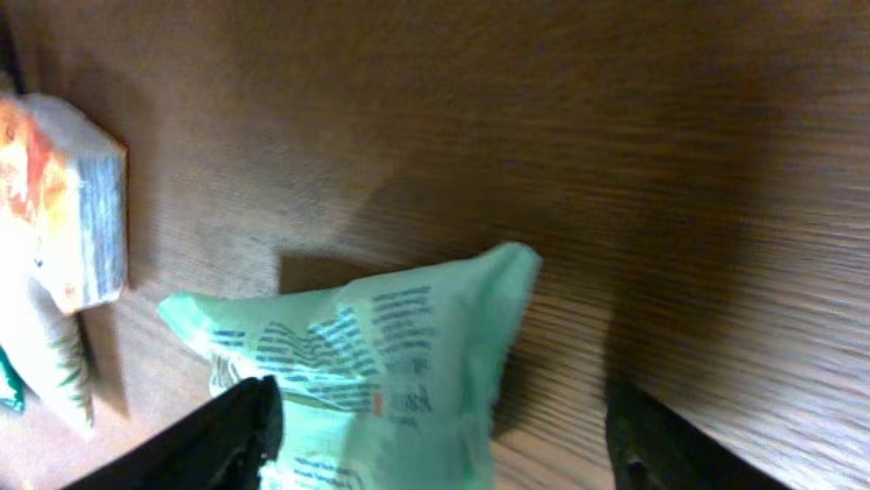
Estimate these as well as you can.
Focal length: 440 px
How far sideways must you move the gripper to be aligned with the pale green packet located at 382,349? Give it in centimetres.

left 1.1

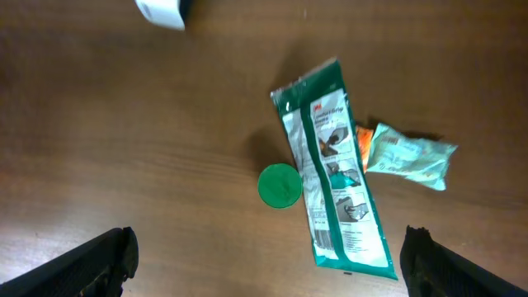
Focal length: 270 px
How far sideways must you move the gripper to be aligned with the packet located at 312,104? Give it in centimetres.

right 7.4

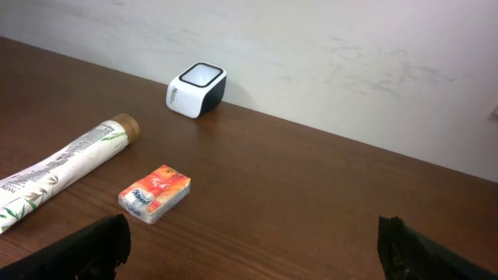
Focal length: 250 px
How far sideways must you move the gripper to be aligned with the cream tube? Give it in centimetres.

left 23.3

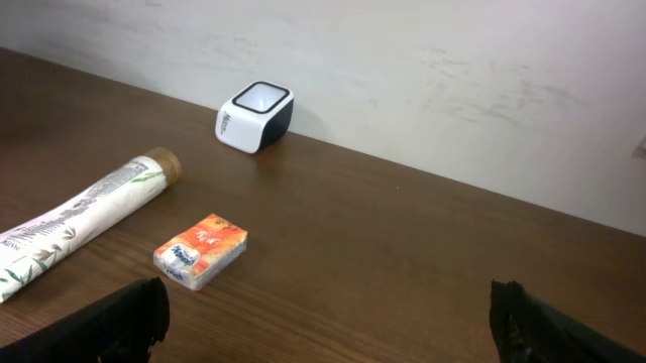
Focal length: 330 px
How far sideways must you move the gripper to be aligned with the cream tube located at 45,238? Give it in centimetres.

left 23.2

